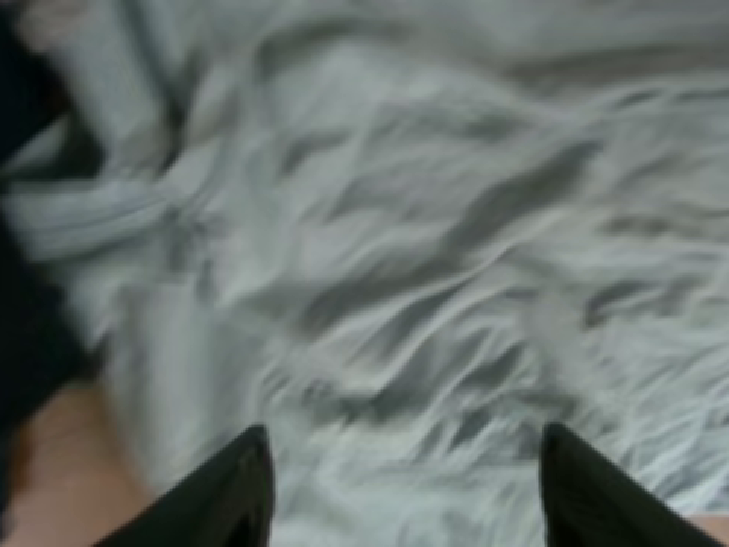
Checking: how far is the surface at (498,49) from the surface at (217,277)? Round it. 15 cm
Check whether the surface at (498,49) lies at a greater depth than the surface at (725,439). No
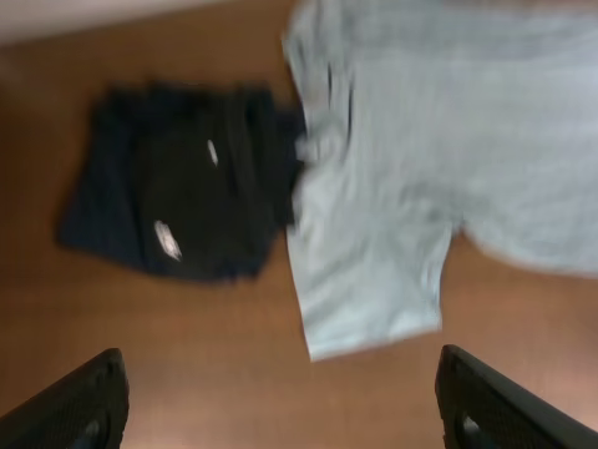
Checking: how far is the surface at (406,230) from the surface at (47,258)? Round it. 49 cm
